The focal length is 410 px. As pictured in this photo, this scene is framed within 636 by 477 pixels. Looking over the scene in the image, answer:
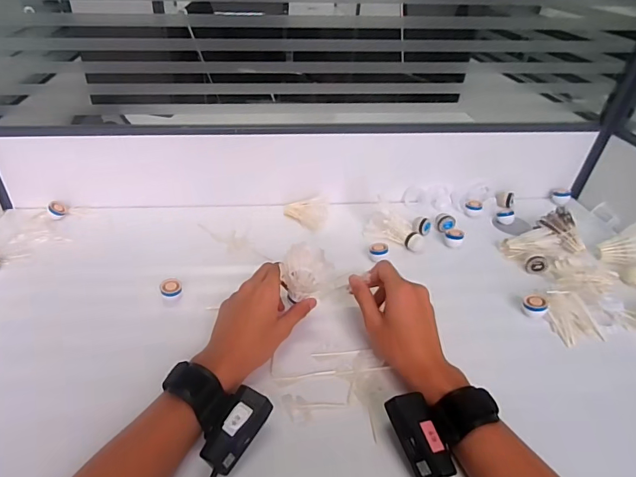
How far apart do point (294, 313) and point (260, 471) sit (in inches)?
6.49

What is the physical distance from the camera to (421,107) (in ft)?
3.377

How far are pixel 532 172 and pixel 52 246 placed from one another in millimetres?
791

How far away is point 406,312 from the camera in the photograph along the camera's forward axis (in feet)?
1.417

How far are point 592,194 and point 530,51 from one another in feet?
1.020

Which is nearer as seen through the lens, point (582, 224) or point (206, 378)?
point (206, 378)

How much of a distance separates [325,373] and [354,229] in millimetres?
282

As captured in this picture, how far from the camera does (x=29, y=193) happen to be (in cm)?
64.6

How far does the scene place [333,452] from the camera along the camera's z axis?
0.387 m

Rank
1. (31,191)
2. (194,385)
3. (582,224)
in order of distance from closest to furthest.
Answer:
1. (194,385)
2. (31,191)
3. (582,224)

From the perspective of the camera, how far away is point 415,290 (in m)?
0.442

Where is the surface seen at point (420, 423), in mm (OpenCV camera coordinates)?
(87, 160, 370)

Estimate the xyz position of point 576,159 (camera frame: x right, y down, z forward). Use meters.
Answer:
(0.442, -0.137, 0.768)

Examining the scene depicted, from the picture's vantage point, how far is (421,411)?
0.377 m

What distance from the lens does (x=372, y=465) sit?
38.1cm

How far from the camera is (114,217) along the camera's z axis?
25.95 inches

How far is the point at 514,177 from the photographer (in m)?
0.764

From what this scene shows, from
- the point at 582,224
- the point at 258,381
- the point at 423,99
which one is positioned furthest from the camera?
the point at 423,99

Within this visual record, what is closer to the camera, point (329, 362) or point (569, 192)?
point (329, 362)

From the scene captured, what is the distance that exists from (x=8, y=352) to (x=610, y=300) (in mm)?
765

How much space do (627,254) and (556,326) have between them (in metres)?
0.200

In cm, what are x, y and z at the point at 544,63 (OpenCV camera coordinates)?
(43.9, -34.3, 86.3)

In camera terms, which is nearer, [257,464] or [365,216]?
[257,464]
